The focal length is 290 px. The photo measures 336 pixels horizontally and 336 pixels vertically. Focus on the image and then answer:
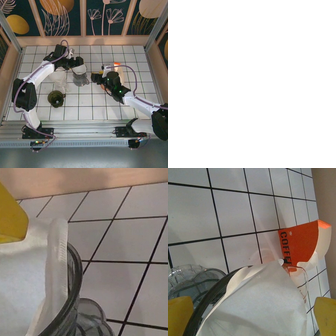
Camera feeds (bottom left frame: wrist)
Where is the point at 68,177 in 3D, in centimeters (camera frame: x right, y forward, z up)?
(-3.1, 63.8, 15.3)

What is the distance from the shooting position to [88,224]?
1.782 ft

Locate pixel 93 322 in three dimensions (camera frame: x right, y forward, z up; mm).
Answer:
(8, 231, -56)

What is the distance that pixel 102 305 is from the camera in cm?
38.4

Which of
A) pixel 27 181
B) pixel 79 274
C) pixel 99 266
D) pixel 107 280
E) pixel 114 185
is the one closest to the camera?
pixel 79 274

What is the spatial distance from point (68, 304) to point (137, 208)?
38.0 centimetres

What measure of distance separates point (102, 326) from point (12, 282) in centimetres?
7.7

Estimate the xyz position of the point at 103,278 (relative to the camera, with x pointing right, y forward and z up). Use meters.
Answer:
(0.029, 0.421, -0.038)

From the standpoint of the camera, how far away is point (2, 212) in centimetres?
15.0

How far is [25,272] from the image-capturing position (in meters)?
0.214

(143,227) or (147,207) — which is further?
(147,207)

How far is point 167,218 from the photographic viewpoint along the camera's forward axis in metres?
0.460

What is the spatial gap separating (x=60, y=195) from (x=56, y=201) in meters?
0.020

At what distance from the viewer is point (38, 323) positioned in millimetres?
149

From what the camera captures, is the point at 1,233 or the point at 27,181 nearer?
the point at 1,233

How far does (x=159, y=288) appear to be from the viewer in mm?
364

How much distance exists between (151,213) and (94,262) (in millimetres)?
126

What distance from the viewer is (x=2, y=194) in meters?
0.152

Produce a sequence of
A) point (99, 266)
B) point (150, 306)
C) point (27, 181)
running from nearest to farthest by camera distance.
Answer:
point (150, 306) < point (99, 266) < point (27, 181)

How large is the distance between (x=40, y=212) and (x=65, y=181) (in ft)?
0.281

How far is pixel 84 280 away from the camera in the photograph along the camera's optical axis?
435 millimetres

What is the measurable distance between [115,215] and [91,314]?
12.31 inches
